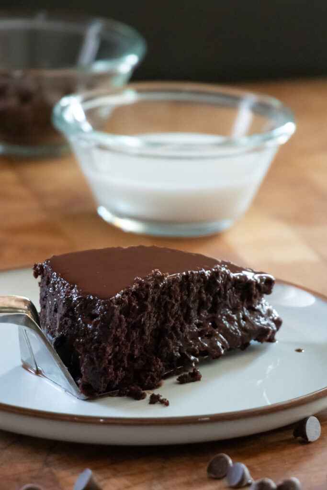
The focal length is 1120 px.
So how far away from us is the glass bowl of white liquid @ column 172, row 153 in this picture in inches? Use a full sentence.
The camera sees the glass bowl of white liquid @ column 172, row 153 at a depth of 22.8 inches.
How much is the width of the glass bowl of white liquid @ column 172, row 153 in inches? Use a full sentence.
Width-wise, the glass bowl of white liquid @ column 172, row 153 comes in at 4.2 inches.
